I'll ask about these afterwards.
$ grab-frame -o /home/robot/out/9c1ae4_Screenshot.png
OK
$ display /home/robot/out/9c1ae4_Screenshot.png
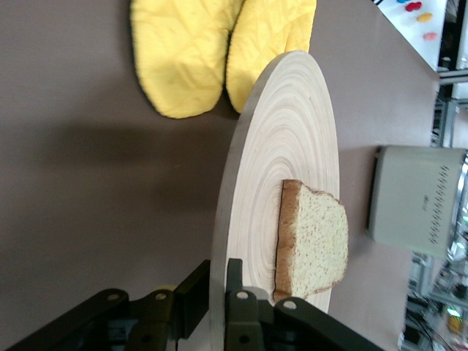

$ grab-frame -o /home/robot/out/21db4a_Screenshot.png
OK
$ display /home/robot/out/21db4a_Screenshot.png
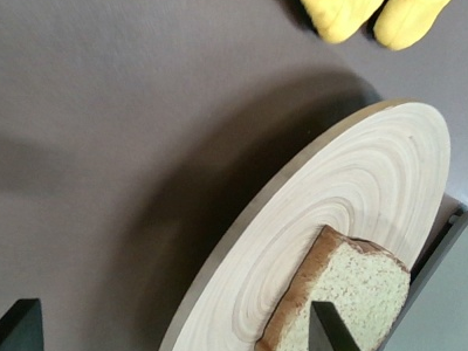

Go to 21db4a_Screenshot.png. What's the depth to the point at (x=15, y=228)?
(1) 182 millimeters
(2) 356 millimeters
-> (1) 182 millimeters
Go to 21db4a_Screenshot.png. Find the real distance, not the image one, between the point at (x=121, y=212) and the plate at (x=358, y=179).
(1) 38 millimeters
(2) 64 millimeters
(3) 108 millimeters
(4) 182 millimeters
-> (4) 182 millimeters
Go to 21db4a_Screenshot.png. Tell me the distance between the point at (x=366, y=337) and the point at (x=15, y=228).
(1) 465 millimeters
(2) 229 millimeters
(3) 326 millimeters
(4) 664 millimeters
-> (3) 326 millimeters
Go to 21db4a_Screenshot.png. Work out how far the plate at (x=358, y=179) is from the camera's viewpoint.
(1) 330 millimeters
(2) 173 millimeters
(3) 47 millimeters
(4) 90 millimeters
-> (1) 330 millimeters
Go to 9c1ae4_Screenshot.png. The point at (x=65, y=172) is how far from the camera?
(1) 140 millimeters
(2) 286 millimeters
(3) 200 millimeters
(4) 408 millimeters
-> (3) 200 millimeters
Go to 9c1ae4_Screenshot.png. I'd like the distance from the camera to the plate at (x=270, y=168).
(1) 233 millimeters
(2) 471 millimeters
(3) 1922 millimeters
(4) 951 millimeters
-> (1) 233 millimeters
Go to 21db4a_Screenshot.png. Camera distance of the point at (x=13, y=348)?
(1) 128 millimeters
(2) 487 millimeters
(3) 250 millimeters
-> (1) 128 millimeters
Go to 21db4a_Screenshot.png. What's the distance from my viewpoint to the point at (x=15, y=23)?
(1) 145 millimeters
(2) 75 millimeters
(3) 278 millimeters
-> (1) 145 millimeters
